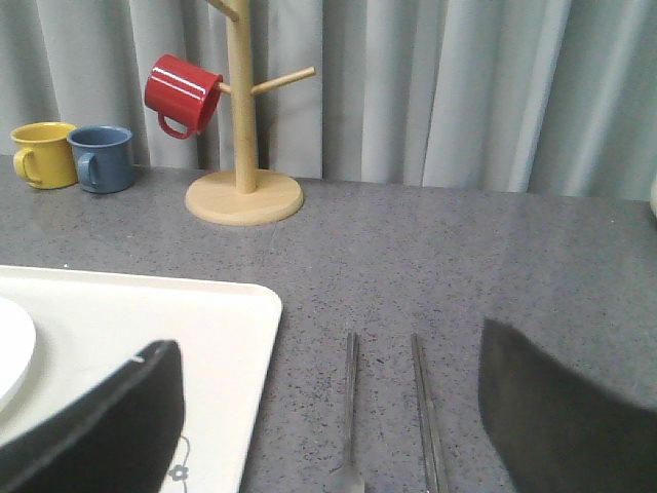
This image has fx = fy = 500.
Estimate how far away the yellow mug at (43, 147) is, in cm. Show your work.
True size ≈ 9.1 cm
Edges: (43, 122), (45, 188)
Size in the image = sqrt((45 - 43)^2 + (188 - 122)^2) = 66 px
Distance from the camera = focal length * true size / size in the image = 500 * 9.1 / 66 = 68.9 cm
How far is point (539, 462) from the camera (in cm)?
9.1
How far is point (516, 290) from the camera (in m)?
0.506
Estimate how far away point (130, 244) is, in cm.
54.9
